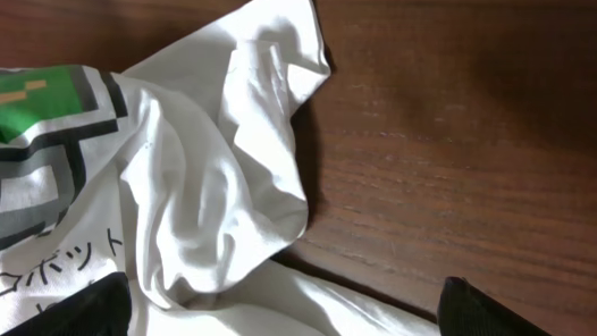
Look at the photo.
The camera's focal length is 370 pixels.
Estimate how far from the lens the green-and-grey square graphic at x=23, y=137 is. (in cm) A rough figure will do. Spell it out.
seventeen centimetres
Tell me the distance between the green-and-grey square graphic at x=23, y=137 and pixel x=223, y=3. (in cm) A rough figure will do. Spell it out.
fourteen centimetres
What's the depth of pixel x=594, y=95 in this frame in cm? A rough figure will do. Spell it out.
sixteen centimetres
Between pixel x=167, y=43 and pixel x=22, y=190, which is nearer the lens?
pixel x=22, y=190
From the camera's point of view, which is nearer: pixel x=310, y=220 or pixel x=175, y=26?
pixel x=310, y=220
